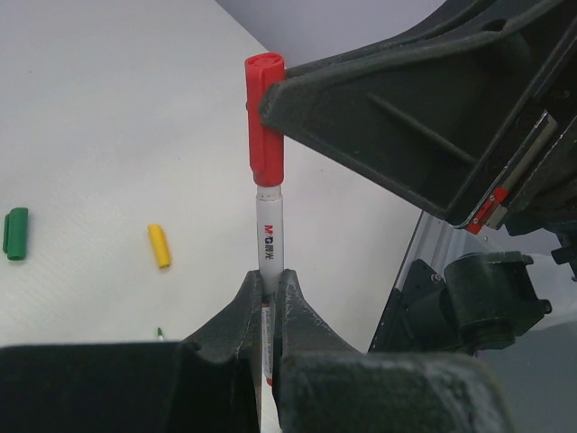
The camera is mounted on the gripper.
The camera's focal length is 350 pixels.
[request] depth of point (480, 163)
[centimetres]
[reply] 12.7 centimetres
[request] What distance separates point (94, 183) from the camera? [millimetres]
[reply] 324 millimetres
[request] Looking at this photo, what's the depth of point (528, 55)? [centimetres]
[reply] 11.9 centimetres
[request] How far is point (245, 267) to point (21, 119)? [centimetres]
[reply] 24.9 centimetres
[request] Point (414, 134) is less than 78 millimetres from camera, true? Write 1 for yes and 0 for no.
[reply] 0
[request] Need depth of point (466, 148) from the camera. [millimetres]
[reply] 130 millimetres
